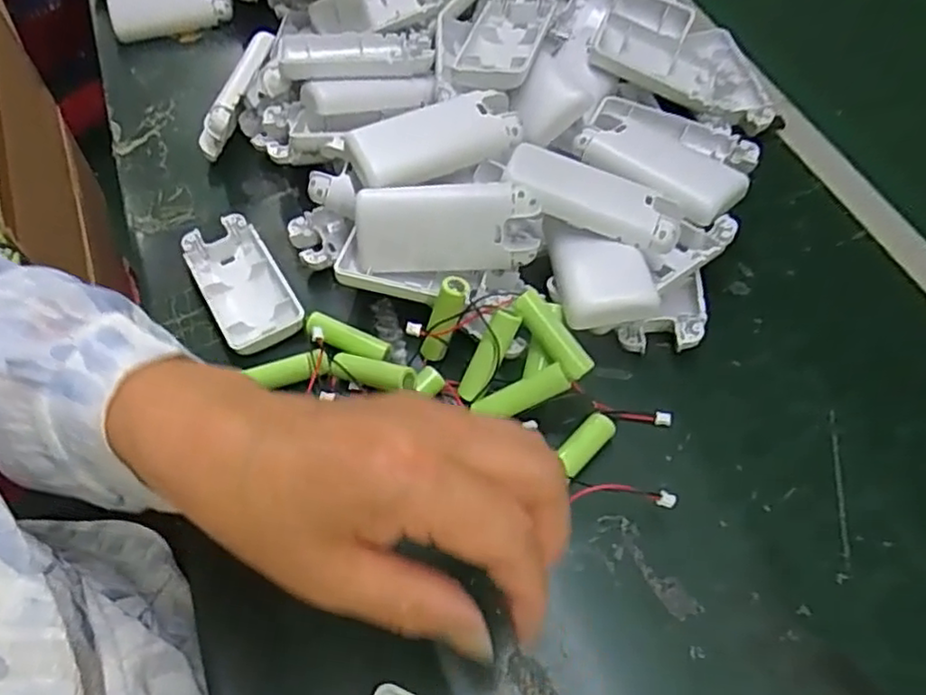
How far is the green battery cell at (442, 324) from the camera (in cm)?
33.9
